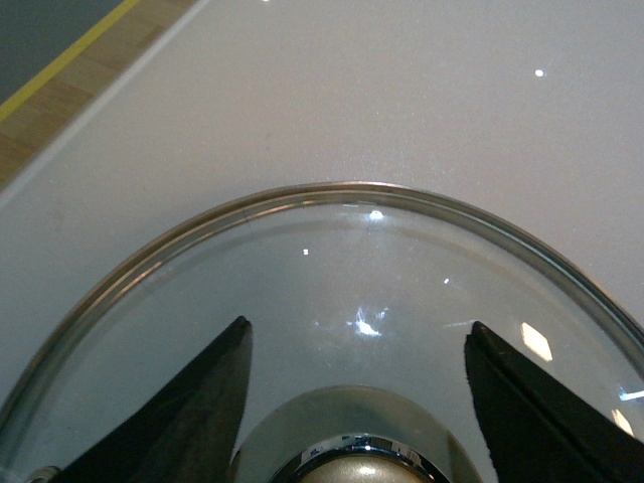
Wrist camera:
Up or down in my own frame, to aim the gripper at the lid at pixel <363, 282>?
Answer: down
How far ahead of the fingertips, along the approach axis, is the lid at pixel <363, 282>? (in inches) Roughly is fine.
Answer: 2 inches
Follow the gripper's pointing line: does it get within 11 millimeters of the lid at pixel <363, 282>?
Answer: no
